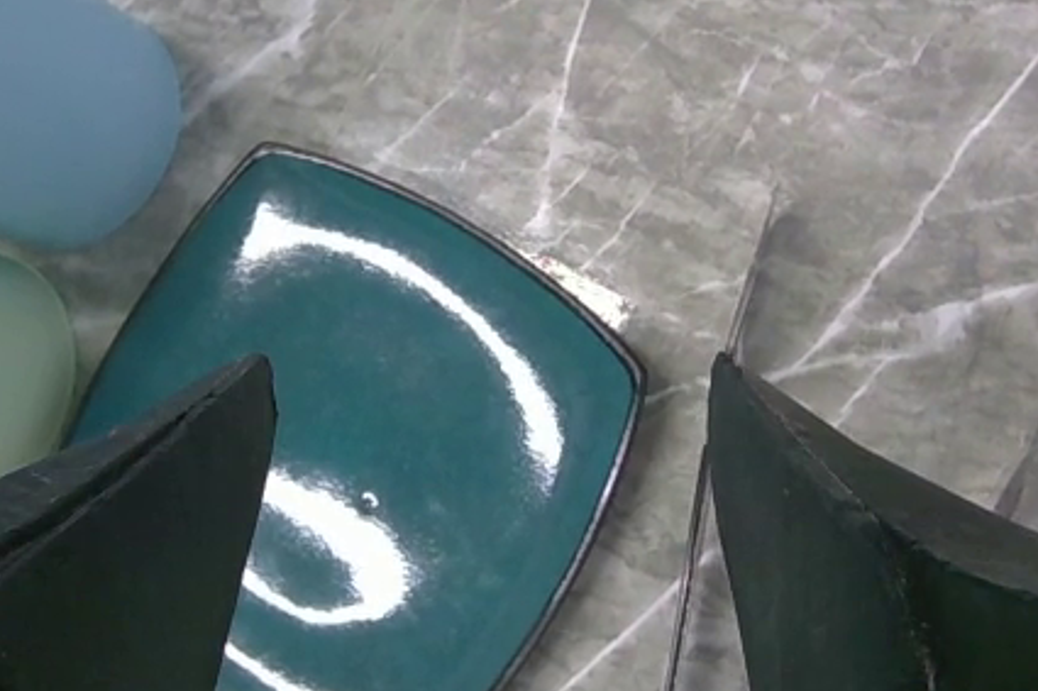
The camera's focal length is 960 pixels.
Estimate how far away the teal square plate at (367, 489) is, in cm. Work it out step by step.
True size ≈ 18.6 cm
Edges: (128, 318), (551, 614)
Apparent size = √((551 - 128)² + (614 - 318)²) = 516 px
Depth = focal length × true size / apparent size = 960 × 18.6 / 516 = 34.6 cm
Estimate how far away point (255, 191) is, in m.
0.350
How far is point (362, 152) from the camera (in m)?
0.369
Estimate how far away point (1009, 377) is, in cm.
30.6
